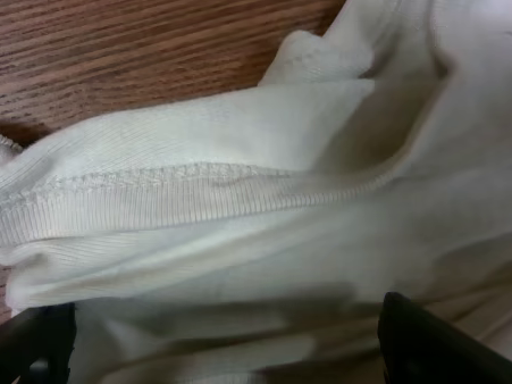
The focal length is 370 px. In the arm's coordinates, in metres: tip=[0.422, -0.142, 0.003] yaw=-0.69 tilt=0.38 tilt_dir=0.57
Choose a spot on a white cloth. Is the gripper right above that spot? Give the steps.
White cloth: at (231, 213)
Going straight down, the gripper lands at: (222, 295)
Gap right in the image ≈ 0.001 m
Gap up in the image ≈ 0.025 m
Image right, in the arm's axes = (cos(yaw), sin(yaw)) = (cos(-0.69), sin(-0.69)) = (0.771, -0.637)
Image up, in the arm's axes = (-sin(yaw), cos(yaw)) = (0.637, 0.771)
Move = gap right × image right + gap up × image up = 0.001 × (0.771, -0.637) + 0.025 × (0.637, 0.771) = (0.017, 0.019) m
Target = tip + move = (0.422, -0.142) + (0.017, 0.019) = (0.439, -0.123) m
Length of the move = √(0.017² + 0.019²) = 0.025 m
Lined up (within 0.02 m)? 0.025 ≥ 0.02, so no
